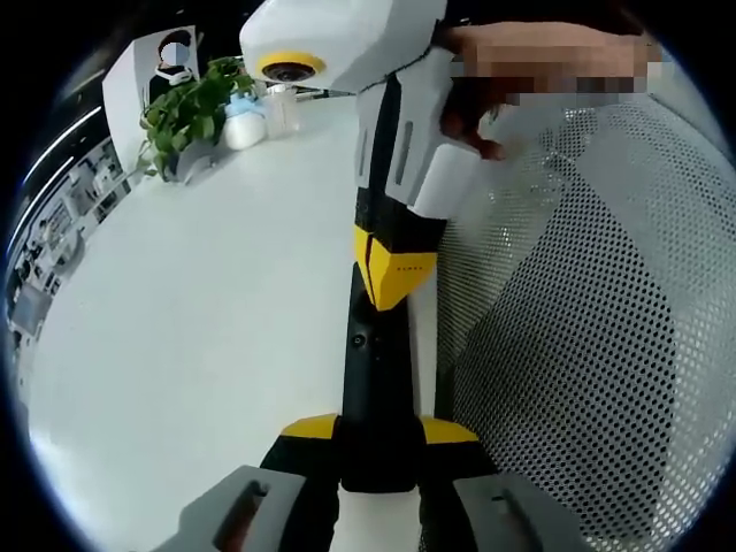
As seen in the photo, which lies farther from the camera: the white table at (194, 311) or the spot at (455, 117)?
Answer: the white table at (194, 311)
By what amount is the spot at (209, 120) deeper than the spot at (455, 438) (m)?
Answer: roughly 0.256 m
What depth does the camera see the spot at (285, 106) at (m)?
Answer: roughly 0.405 m
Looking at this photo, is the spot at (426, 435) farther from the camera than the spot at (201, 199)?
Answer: no
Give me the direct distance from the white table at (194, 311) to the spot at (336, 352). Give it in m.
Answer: roughly 0.144 m
